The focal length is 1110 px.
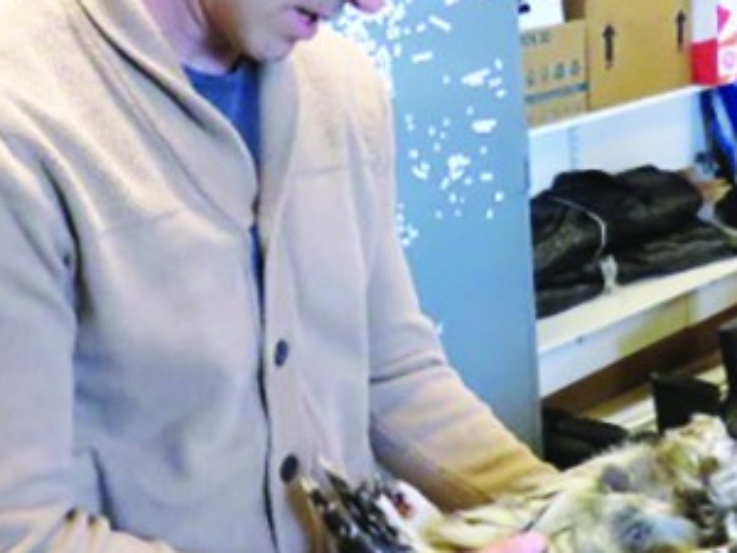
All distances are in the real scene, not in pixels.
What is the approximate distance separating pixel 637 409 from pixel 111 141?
107 inches

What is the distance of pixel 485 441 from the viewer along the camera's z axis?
1.16 m

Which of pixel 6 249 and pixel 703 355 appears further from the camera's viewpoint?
pixel 703 355

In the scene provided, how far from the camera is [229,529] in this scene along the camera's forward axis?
0.96 m

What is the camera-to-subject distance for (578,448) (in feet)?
8.21

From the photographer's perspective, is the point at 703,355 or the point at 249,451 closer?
the point at 249,451

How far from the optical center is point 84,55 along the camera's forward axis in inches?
32.7

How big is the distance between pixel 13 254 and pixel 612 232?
2.33 m

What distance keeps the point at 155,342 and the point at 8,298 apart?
13cm

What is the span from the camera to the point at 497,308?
2.19 metres

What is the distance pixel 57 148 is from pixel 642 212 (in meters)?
2.39

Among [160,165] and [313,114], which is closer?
[160,165]

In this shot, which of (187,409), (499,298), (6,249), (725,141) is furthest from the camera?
(725,141)

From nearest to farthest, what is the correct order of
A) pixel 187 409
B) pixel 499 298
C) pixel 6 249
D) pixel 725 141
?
pixel 6 249
pixel 187 409
pixel 499 298
pixel 725 141

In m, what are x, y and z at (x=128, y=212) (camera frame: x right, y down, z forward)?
(-0.18, -0.05, 0.83)

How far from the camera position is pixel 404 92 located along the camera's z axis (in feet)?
6.36

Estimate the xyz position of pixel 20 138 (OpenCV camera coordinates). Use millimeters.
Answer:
(-243, -97, 772)

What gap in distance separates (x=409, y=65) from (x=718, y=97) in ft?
5.59

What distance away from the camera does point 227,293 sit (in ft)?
2.93

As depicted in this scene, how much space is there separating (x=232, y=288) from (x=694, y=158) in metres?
2.83

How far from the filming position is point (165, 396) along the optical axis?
0.89 m

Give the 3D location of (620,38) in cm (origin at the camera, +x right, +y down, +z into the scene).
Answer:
(61, -57, 262)

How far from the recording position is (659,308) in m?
3.47
